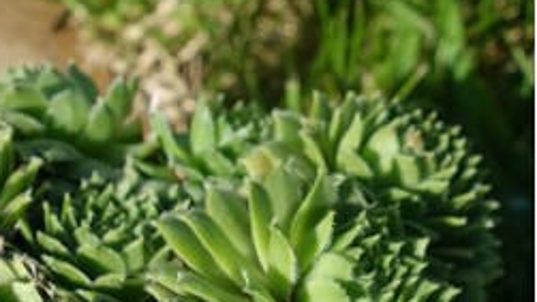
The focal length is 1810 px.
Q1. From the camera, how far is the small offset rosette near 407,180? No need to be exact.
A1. Roughly 41 centimetres.

